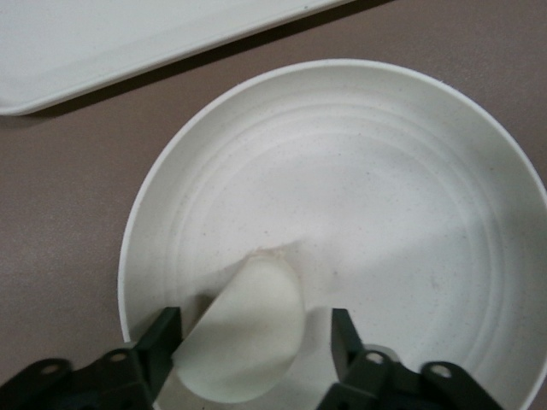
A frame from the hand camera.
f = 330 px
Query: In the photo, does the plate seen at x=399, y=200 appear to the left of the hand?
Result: no
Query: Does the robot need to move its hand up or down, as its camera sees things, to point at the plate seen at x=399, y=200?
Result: up
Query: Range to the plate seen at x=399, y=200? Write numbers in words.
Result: seventeen centimetres
